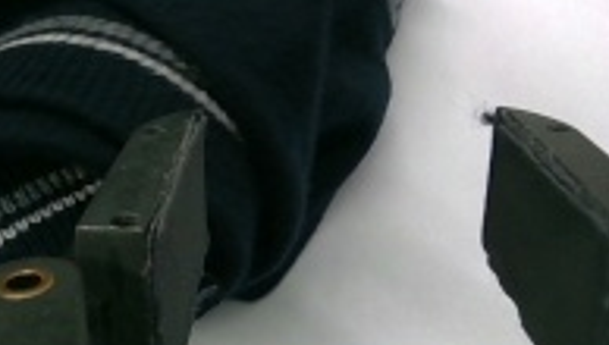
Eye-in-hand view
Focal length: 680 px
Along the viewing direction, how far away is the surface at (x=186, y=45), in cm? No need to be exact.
roughly 14cm
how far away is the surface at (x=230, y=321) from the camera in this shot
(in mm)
roughly 178mm
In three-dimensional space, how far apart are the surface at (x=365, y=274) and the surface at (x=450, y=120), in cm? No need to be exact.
roughly 6cm
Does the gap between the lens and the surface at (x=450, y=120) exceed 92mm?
yes
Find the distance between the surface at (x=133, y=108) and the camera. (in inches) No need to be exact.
roughly 5in
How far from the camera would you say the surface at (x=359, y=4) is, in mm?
roughly 196mm
